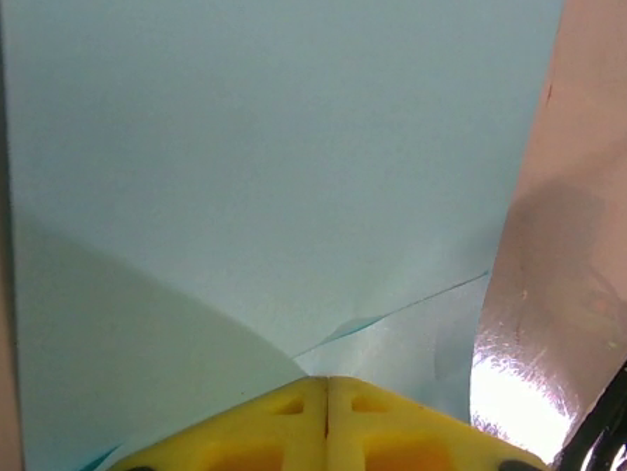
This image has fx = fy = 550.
Let me know the depth of the point at 442,213.
A) 20.6 cm
B) 10.4 cm
=> B
Let me know the depth of the point at 378,293.
A) 9.8 cm
B) 33.6 cm
C) 62.2 cm
D) 18.2 cm
=> A
Let me know the depth of the point at 608,323.
A) 9.9 cm
B) 6.0 cm
C) 26.2 cm
D) 16.1 cm
=> C
Let me know the depth of the point at 51,453.
A) 6.2 cm
B) 2.9 cm
=> A
Let me know the depth of the point at 623,156.
A) 18.3 cm
B) 72.8 cm
C) 36.5 cm
D) 9.2 cm
=> A
Let me know the depth of the point at 44,60.
A) 4.6 cm
B) 2.7 cm
C) 1.5 cm
D) 8.1 cm
=> A
Can you tell how far the point at 225,431 is from the camera?
A) 7.5 cm
B) 28.1 cm
C) 3.9 cm
D) 14.5 cm
=> A
